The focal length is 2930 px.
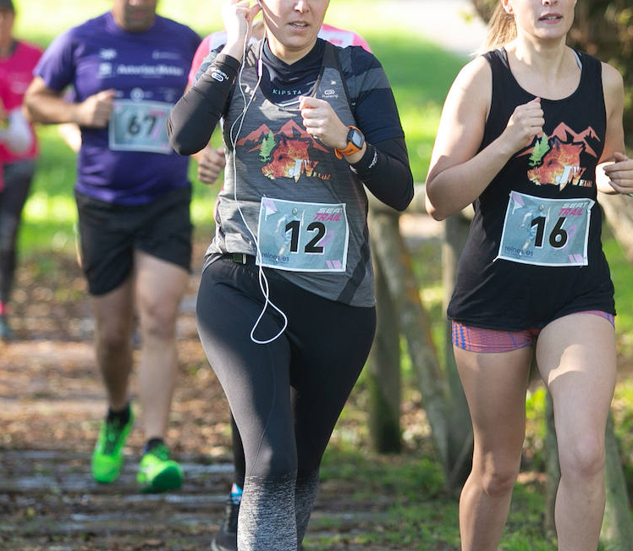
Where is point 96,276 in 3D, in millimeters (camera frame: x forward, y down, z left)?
(13599, 4, 1024)

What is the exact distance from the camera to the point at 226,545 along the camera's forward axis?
453 inches

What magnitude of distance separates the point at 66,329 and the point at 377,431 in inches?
261

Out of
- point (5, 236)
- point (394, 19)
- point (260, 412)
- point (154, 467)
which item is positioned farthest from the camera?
point (394, 19)

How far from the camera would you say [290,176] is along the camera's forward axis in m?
8.41

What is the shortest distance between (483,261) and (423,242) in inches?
775

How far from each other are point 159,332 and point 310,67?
5.05 metres

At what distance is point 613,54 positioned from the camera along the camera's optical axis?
17585 millimetres

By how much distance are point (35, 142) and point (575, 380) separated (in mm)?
10274

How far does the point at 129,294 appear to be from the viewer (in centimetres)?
1370

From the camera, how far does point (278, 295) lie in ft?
27.5

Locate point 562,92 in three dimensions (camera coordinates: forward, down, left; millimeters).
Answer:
(8598, -537, -723)

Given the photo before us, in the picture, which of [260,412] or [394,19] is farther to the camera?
[394,19]

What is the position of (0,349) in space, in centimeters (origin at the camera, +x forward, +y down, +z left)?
(2081, 53, 225)

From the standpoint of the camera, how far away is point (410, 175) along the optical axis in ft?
27.9

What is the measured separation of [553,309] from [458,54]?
154ft

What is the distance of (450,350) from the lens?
44.0 ft

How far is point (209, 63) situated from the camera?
8728 millimetres

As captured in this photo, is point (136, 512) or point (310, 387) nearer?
point (310, 387)

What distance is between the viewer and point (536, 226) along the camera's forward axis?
847 cm

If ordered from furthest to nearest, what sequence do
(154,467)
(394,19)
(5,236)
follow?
(394,19) > (5,236) > (154,467)

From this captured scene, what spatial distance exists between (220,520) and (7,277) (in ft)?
27.5

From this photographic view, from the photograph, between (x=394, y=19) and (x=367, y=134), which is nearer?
(x=367, y=134)
